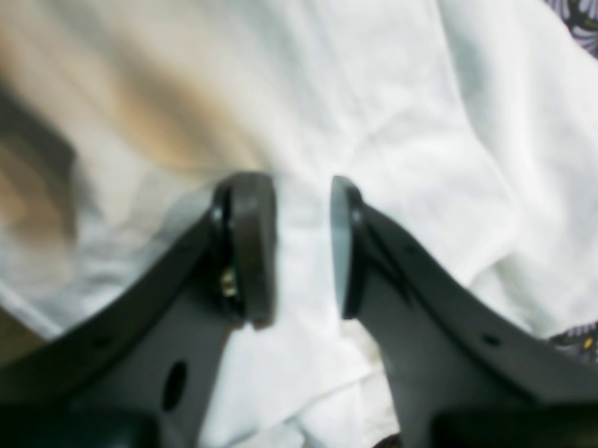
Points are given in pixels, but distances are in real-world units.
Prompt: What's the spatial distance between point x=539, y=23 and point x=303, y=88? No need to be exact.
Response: ~8 cm.

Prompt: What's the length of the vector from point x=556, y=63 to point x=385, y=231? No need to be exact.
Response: ~9 cm.

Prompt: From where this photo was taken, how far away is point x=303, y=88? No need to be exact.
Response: ~11 cm.

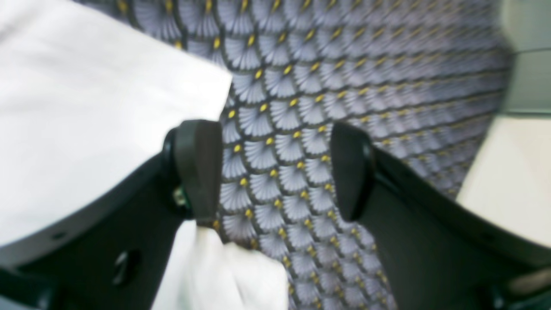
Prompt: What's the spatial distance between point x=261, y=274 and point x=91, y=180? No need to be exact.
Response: ~14 cm.

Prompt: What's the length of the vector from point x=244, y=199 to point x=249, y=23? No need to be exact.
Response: ~14 cm.

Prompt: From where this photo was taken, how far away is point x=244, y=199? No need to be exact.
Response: ~19 cm.

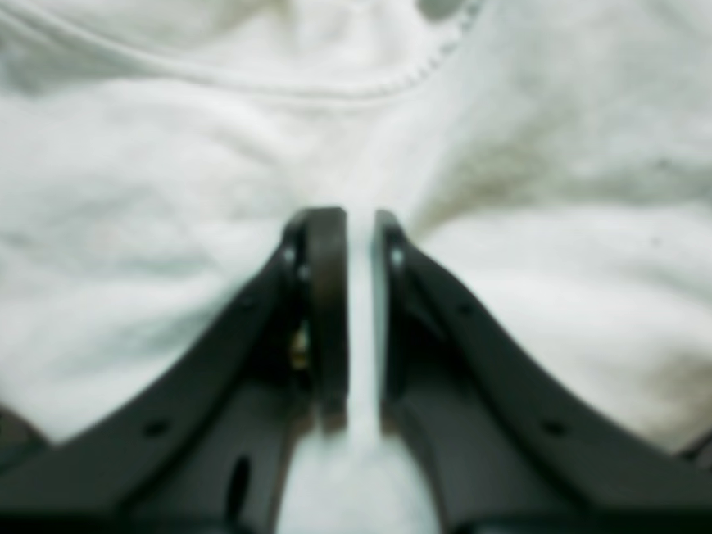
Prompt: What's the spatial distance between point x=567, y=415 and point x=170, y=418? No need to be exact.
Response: ~5 cm.

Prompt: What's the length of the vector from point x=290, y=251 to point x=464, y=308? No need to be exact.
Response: ~4 cm.

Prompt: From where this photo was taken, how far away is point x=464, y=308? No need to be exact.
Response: ~8 cm.

